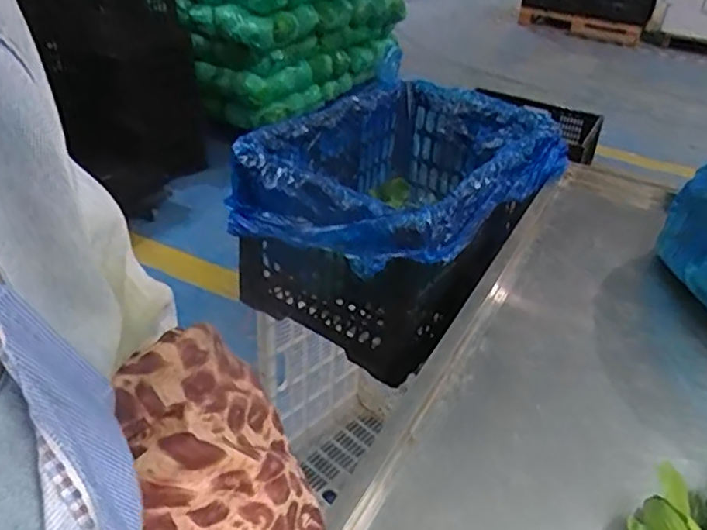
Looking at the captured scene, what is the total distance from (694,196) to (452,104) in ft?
1.669

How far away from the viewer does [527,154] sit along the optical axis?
955mm

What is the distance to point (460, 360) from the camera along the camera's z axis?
63.7 centimetres

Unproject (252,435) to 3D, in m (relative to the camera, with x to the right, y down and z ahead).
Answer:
(-0.057, 0.097, 0.356)

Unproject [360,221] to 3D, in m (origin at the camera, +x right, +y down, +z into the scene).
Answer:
(0.010, -0.055, 0.796)

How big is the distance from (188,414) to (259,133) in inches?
26.76

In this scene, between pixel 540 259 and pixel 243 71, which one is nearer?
pixel 540 259

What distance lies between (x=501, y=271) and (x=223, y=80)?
198.8 cm

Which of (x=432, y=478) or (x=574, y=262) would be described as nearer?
(x=432, y=478)

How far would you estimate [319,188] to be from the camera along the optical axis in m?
0.826

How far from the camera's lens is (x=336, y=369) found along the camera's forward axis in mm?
1496

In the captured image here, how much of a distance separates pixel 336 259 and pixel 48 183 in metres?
0.748

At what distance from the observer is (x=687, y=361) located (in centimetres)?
65.8

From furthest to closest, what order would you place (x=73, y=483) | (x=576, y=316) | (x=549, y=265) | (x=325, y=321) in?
1. (x=325, y=321)
2. (x=549, y=265)
3. (x=576, y=316)
4. (x=73, y=483)

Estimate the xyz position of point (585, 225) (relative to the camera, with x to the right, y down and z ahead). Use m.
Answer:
(0.334, -0.056, 0.879)

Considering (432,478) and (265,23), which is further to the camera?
(265,23)

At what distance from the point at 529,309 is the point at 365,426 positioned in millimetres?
975

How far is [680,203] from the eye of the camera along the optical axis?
2.506 ft

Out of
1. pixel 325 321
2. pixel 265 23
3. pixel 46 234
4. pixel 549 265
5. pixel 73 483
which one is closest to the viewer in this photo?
pixel 73 483

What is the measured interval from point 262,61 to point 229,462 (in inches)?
88.82

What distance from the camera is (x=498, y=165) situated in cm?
90.3

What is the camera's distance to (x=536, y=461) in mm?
546

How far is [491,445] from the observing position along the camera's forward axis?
0.559m
